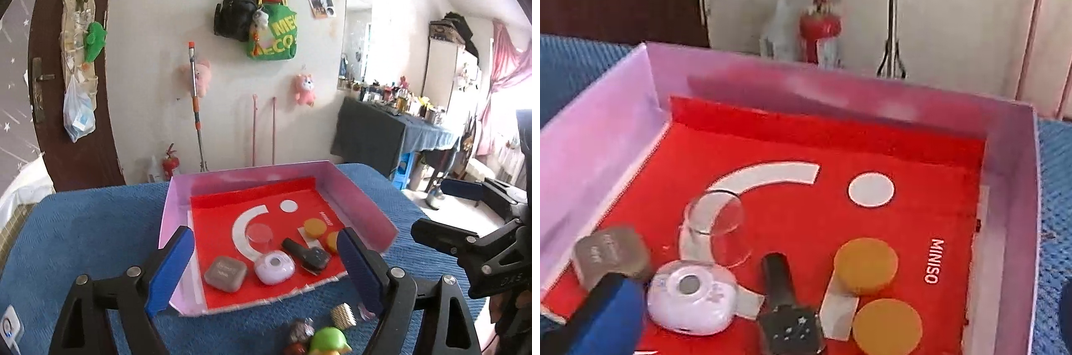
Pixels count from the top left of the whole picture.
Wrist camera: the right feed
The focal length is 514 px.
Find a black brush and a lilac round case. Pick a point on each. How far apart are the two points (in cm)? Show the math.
Black brush: at (788, 317), depth ≈ 26.3 cm
Lilac round case: at (692, 298), depth ≈ 26.4 cm
Difference in the image plane ≈ 5.4 cm
Depth difference = 26.4 - 26.3 = 0.1 cm
Distance = √(difference in the image plane² + depth difference²) = √(5.4² + 0.1²) = 5.4 cm
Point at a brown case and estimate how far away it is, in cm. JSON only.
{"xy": [612, 256], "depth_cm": 28.7}
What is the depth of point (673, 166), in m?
0.384
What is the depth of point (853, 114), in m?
0.384
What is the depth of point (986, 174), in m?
0.371
